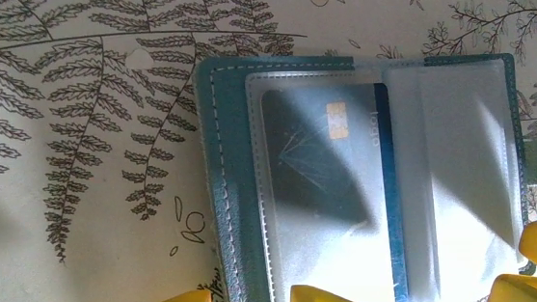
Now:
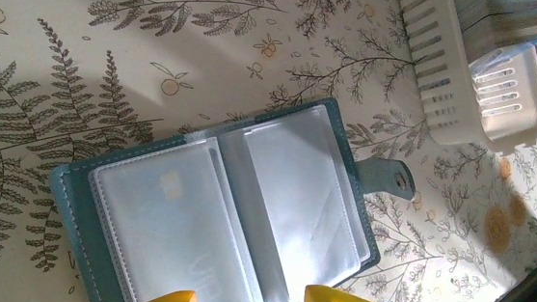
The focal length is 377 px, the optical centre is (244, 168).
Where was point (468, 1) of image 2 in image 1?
out of view
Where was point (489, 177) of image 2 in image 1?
out of view
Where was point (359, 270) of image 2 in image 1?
hidden
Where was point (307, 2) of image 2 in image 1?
out of view
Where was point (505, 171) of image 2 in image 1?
out of view
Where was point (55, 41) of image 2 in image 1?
out of view
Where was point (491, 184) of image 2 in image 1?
out of view
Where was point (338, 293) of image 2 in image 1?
on the gripper
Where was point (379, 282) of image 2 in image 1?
hidden
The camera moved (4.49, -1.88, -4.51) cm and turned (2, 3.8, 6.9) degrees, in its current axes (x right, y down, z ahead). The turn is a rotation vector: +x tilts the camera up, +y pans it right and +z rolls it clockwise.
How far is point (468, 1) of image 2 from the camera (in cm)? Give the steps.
Same point in image 1: out of view, so can't triangulate
Depth ≈ 23.0 cm
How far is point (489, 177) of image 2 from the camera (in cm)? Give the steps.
Same point in image 1: out of view, so can't triangulate
Depth ≈ 31.1 cm
